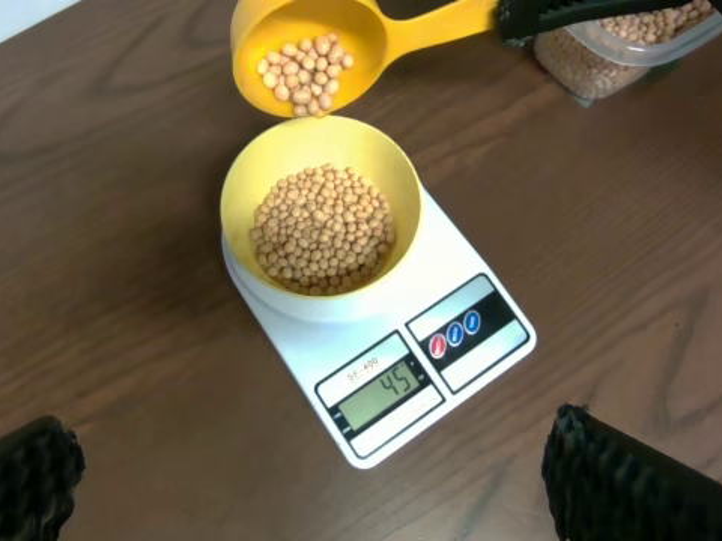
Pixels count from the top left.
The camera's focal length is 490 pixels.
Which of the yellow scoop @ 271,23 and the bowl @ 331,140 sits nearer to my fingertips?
The yellow scoop is the closer one.

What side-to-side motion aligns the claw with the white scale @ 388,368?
1.9 inches right.

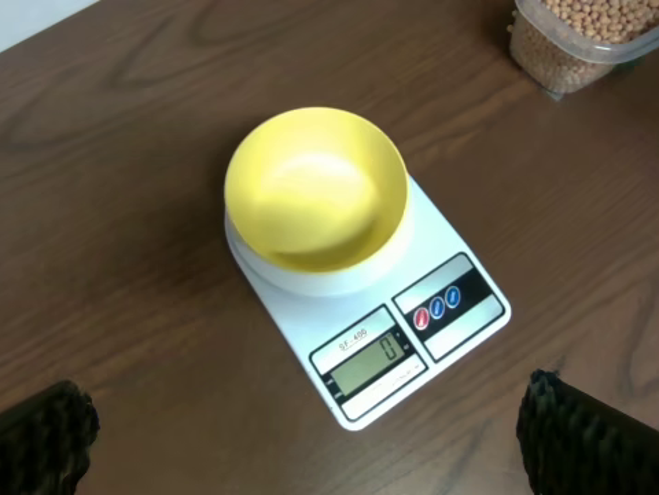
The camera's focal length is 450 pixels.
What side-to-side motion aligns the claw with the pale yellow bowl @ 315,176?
0.2 inches right.

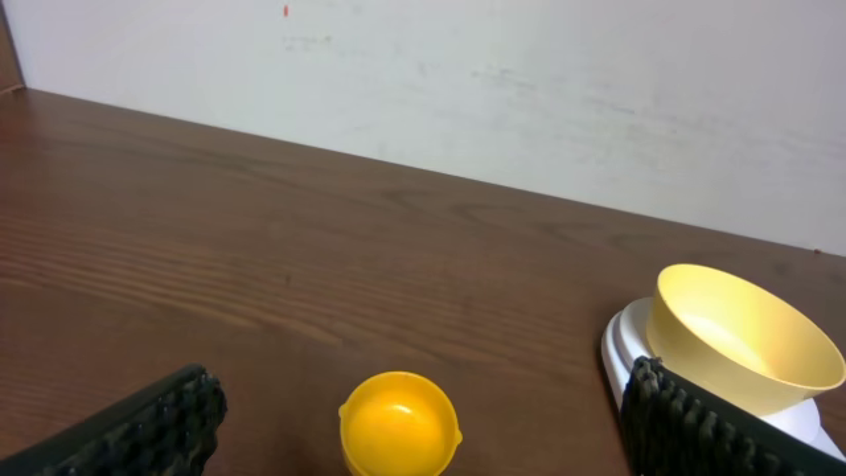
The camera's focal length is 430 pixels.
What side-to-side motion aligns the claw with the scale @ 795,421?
9.8 inches right.

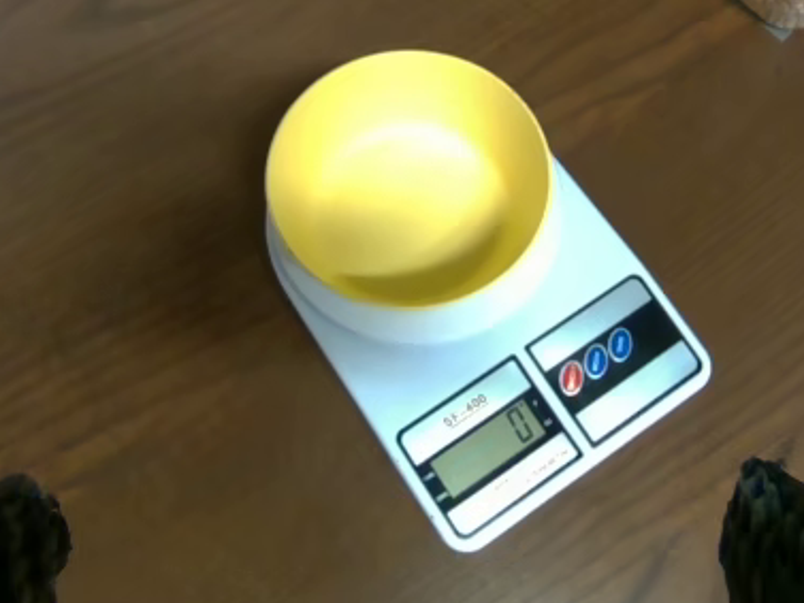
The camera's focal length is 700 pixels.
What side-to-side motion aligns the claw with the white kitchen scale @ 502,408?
1.9 inches right.

